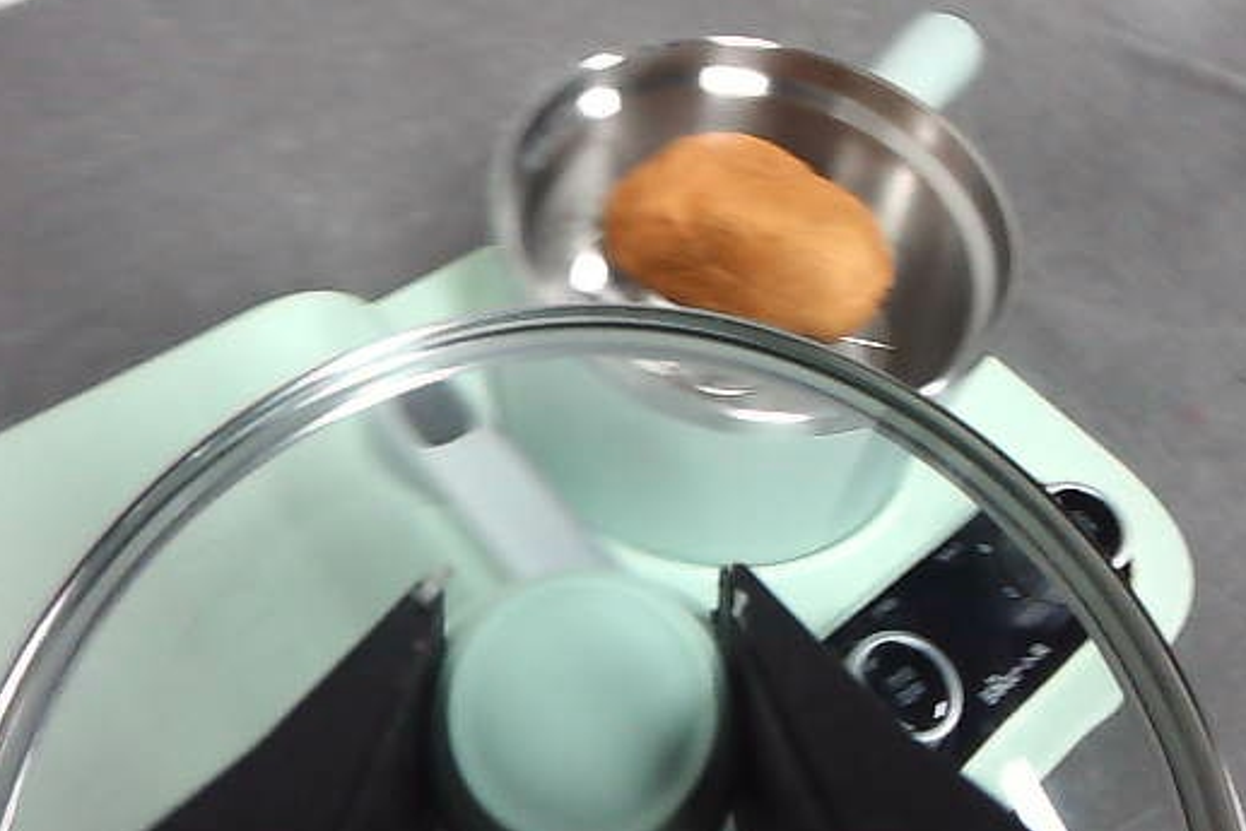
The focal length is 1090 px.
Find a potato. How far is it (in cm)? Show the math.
Position in the image: (750, 232)
Endpoints: (611, 193), (894, 265)
Size in pixels = sqrt((894 - 611)^2 + (265 - 193)^2) = 292 px
Real size ≈ 9.1 cm
Distance = focal length * real size / size in pixels = 1090 * 9.1 / 292 = 34.0 cm
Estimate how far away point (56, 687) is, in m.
0.146
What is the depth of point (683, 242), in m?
0.338
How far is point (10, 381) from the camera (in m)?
0.428
